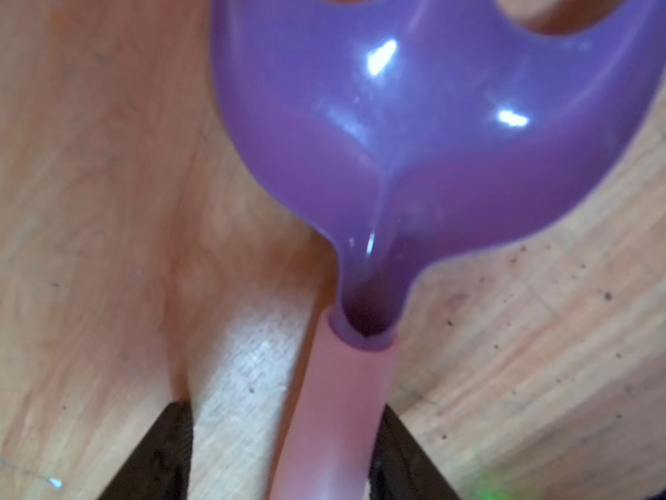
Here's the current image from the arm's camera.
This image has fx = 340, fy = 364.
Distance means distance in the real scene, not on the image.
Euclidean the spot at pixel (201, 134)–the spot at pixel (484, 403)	10 cm
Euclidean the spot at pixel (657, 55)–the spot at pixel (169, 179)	9 cm
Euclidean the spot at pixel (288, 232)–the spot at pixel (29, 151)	6 cm
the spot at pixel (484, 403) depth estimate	10 cm
